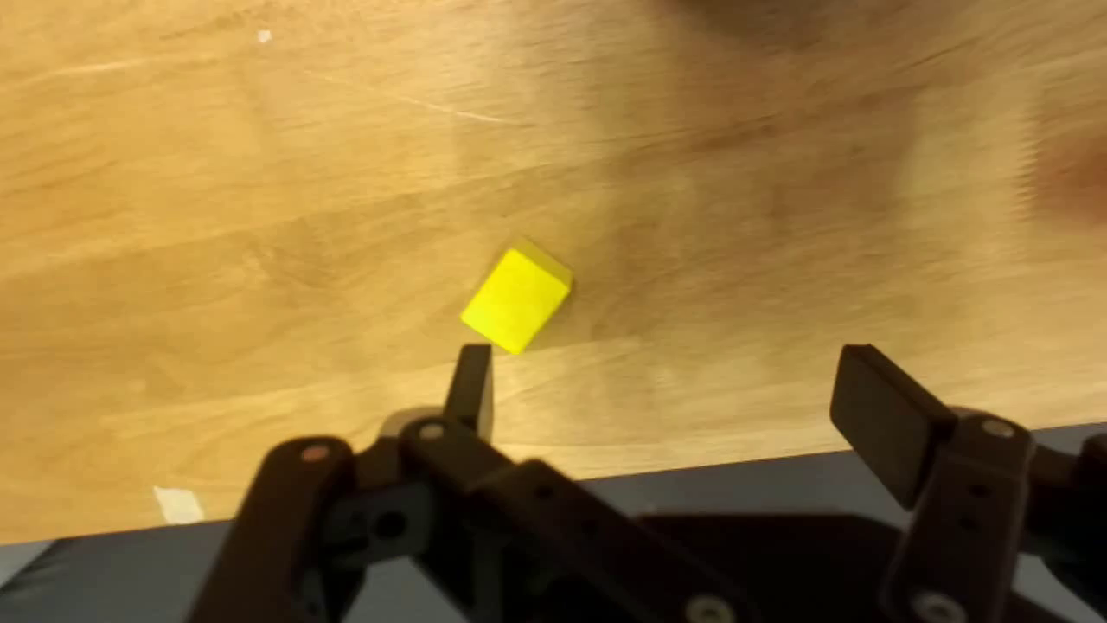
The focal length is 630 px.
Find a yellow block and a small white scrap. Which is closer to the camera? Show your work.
Yellow block: at (516, 300), depth ≈ 24.1 cm
Small white scrap: at (179, 506), depth ≈ 33.7 cm
Comparison: 24.1 < 33.7
Closer to the camera: yellow block
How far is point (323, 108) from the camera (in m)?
0.240
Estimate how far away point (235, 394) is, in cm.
30.1
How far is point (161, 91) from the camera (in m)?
0.245
